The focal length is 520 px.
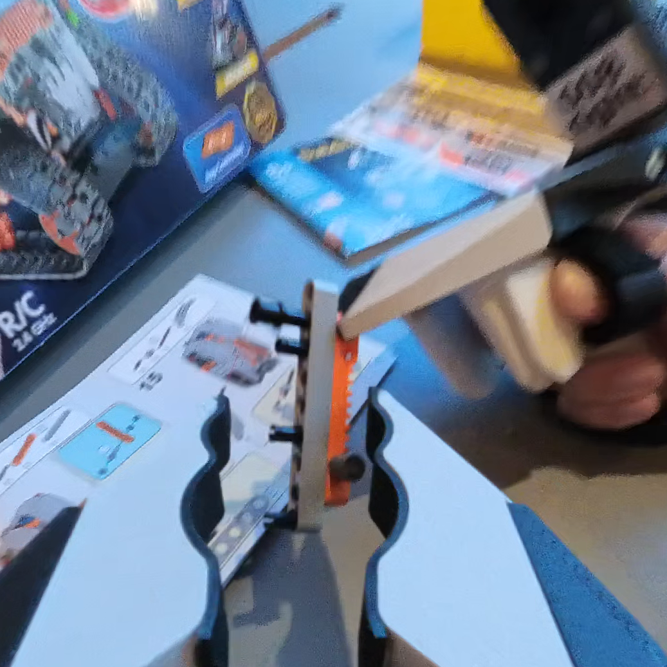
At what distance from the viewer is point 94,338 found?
0.897 ft

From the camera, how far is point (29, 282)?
23.6 cm

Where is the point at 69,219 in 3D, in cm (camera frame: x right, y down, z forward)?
(-12.5, -4.9, 25.4)

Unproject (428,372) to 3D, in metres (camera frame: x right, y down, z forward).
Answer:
(0.045, 0.023, 0.257)

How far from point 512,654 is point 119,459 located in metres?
0.190

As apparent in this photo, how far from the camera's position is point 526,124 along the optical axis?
43.6 centimetres

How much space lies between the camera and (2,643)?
0.195 ft

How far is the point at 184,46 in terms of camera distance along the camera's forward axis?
31.5cm

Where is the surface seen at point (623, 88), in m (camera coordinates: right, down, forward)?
(0.108, -0.086, 0.228)

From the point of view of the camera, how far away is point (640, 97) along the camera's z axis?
0.228 metres

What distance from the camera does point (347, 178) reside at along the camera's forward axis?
0.379m

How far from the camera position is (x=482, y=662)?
6.0 cm

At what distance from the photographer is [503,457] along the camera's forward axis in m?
0.221
